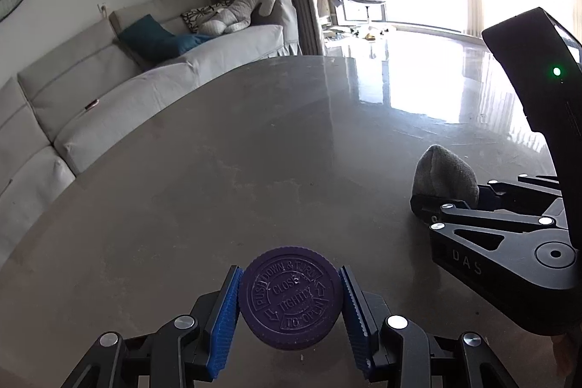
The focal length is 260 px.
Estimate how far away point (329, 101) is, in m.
0.340
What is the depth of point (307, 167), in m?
0.245
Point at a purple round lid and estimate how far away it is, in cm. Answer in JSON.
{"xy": [290, 296], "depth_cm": 10.4}
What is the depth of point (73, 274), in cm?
20.9
